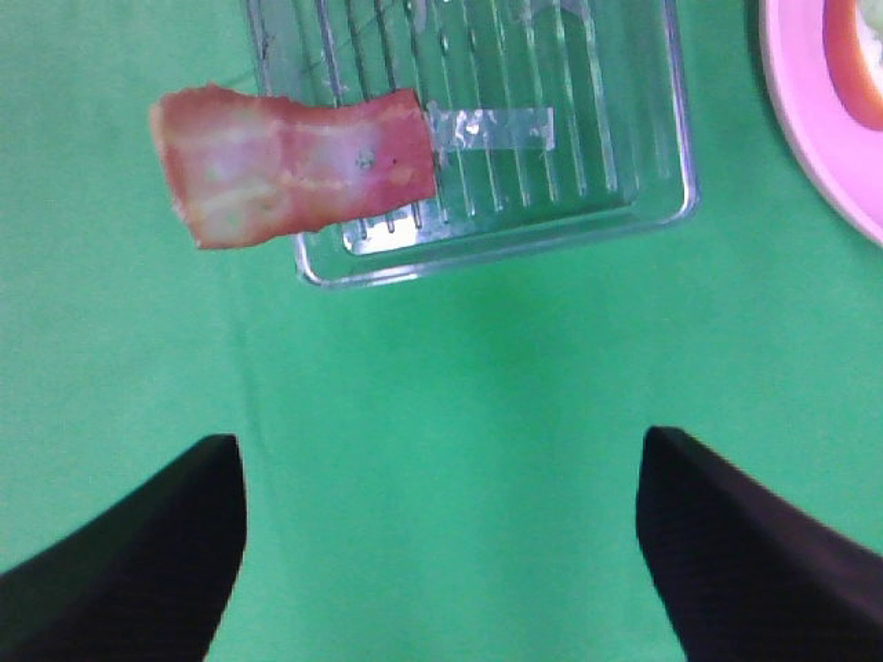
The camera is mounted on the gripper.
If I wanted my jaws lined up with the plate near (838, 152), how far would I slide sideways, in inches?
5.7 right
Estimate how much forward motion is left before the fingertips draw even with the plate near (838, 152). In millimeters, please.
143
